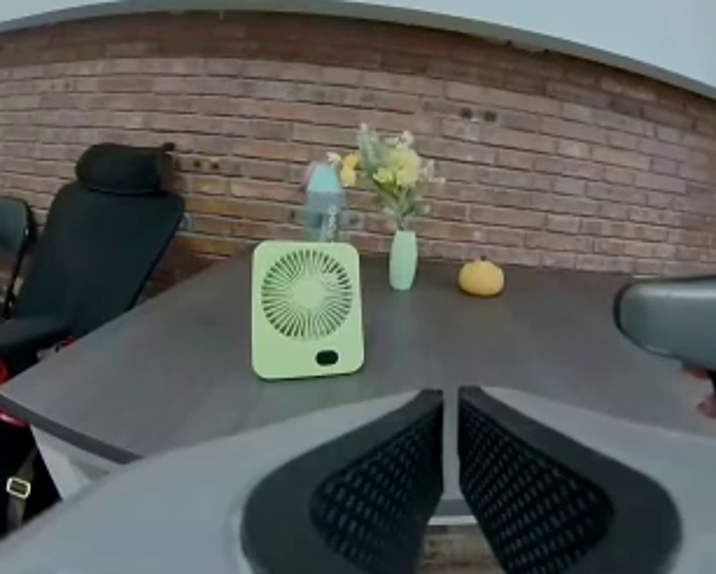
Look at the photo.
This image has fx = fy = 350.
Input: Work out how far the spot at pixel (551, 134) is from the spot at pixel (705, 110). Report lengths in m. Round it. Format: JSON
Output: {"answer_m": 0.65}
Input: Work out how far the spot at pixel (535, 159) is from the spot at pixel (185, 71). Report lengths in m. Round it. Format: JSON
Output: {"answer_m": 1.11}
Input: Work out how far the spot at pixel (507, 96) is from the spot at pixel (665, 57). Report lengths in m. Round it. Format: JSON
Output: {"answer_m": 0.51}
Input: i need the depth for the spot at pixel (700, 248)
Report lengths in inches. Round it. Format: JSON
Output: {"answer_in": 35}
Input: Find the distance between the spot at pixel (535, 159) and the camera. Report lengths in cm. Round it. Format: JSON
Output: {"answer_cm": 89}
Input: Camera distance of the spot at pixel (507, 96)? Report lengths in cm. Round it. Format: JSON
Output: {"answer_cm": 85}
